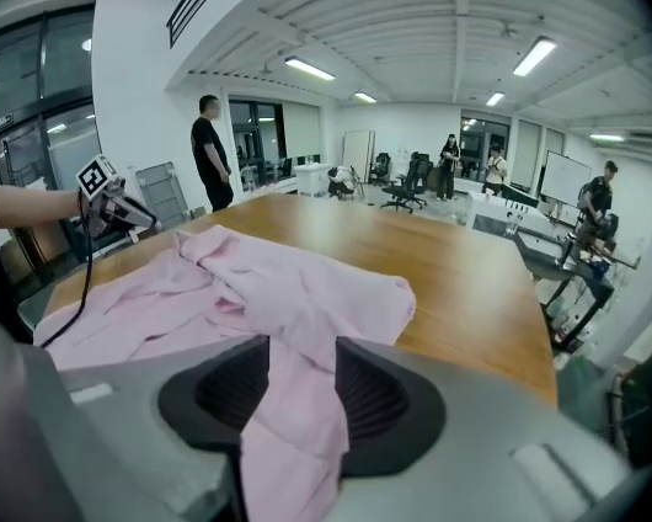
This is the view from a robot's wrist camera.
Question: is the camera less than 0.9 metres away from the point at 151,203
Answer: nope

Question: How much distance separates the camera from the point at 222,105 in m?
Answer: 2.53

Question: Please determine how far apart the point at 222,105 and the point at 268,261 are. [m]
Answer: 4.18

